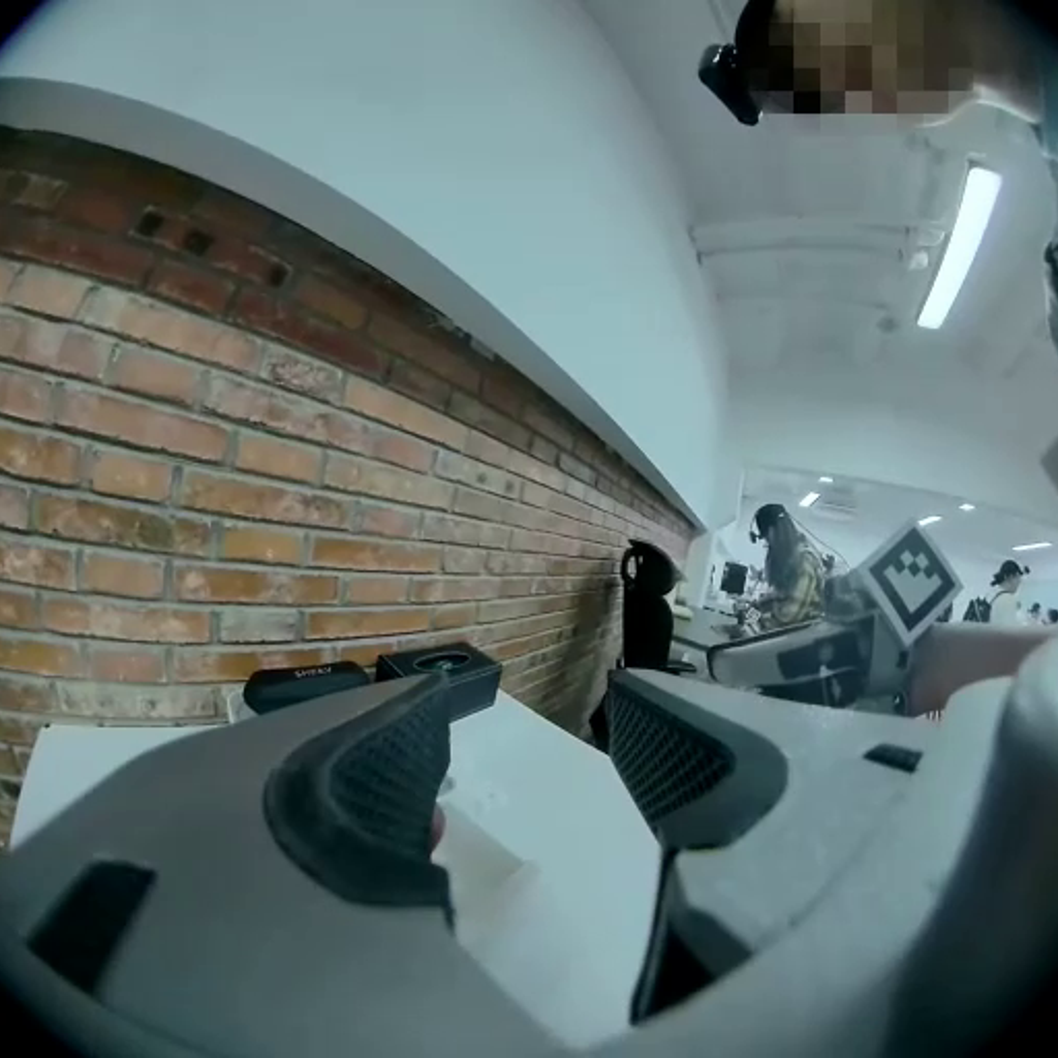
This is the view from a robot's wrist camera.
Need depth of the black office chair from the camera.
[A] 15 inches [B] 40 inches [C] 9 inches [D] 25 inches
[B]
